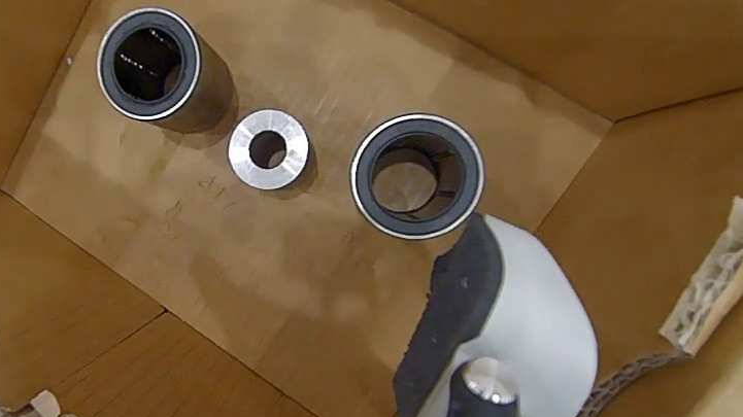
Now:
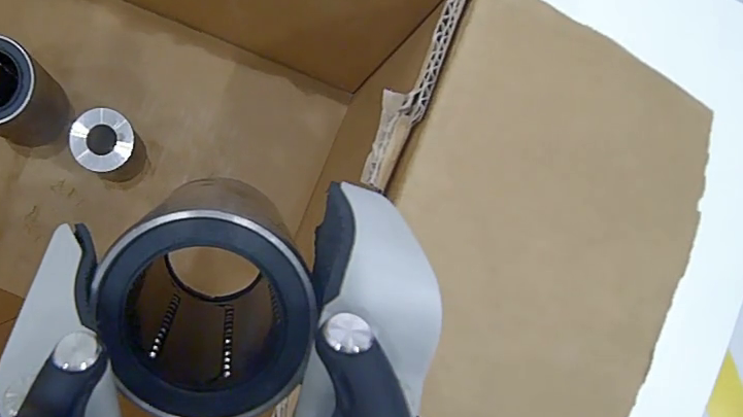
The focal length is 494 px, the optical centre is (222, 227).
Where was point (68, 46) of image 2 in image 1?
[243, 18]
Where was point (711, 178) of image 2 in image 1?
out of view
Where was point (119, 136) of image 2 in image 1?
[289, 148]
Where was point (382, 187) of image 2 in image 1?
[692, 352]
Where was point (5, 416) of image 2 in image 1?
on the gripper
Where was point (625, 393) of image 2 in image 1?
out of view
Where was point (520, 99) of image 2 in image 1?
out of view
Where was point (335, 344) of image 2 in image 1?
moved
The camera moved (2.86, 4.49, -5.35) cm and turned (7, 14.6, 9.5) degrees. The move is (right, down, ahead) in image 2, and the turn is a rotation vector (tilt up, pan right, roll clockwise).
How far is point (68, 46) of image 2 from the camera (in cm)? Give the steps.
Match in image 1: (243, 18)
Lens distortion: small
With the camera's turn undone = (243, 18) rotated by (-7, -14.6, -9.5) degrees = (88, 91)
Disparity in y = 91 - 46 = 45 px
Pixels from centre = 91 - 227 = -136 px
Depth = (focal length * move down - pixels from centre * move ahead) / disparity = (494 * 4.49 - (-136) * (-5.35)) / 45 = (2218.06 - 727.6) / 45 = 1490.46 / 45 = 33.1 cm
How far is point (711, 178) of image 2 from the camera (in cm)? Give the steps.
Match in image 1: out of view, so can't triangulate
Estimated depth ~ 33.9 cm
